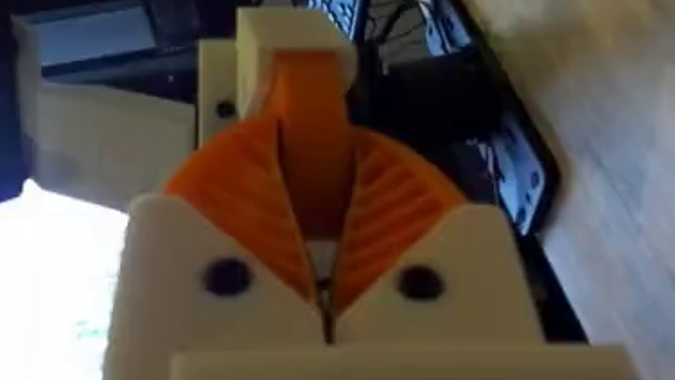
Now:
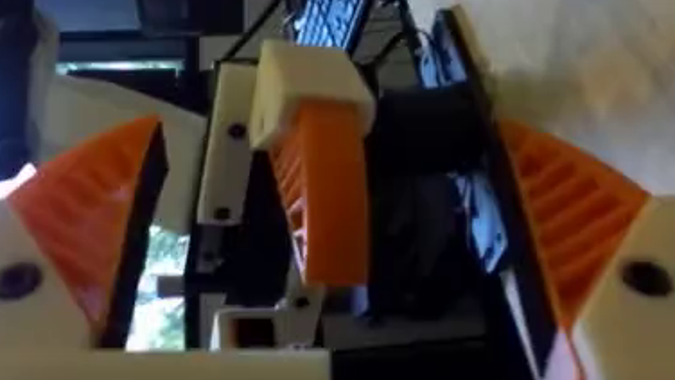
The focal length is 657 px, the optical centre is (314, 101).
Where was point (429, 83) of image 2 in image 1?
[436, 52]
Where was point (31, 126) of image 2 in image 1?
[26, 139]
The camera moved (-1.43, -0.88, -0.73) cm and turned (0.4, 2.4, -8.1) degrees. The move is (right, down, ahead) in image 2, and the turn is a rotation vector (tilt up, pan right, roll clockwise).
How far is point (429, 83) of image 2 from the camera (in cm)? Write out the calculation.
Match in image 1: (436, 52)
Lens distortion: small
Without the rotation = (436, 52) rotated by (-0.4, -2.4, 8.1) degrees = (413, 73)
Disparity in x = 413 - 429 = -16 px
Pixels from centre = 413 - 314 = 99 px
Depth = (focal length * move right - pixels from centre * move ahead) / disparity = (657 * (-1.43) - 99 * (-0.73)) / (-16) = (-939.51 - (-72.27)) / (-16) = -867.24 / (-16) = 54.2 cm
